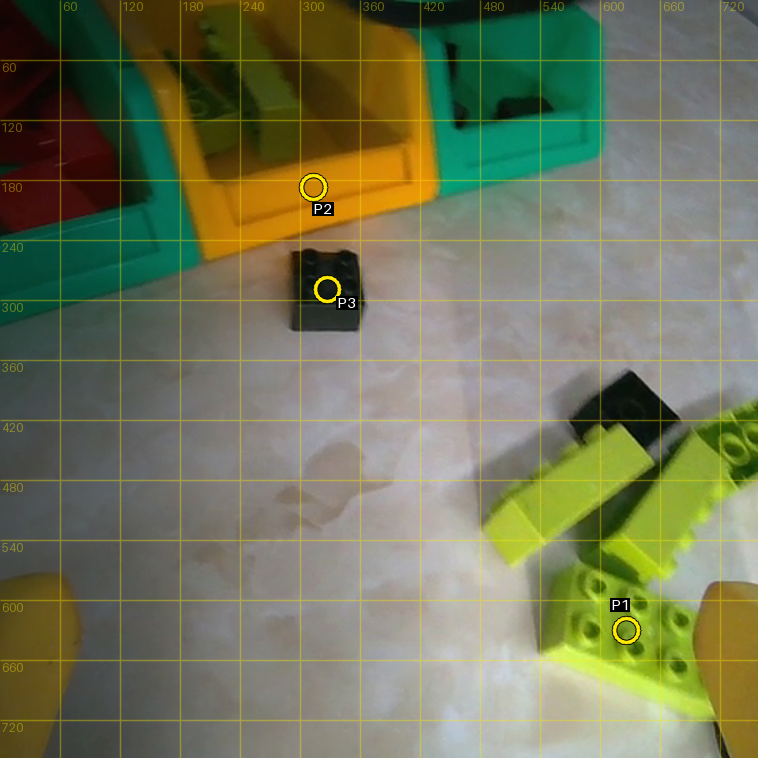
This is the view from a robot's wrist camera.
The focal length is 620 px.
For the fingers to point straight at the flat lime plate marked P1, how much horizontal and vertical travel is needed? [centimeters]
8.5 cm to the right; 10.1 cm down.
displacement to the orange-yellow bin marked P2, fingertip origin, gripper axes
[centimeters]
3.2 cm to the left; 3.0 cm up; 21.3 cm forward.
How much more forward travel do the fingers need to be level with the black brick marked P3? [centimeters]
19.3 cm.
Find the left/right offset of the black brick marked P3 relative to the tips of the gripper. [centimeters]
2.6 cm to the left.
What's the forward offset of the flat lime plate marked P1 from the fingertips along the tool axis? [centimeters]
8.8 cm.
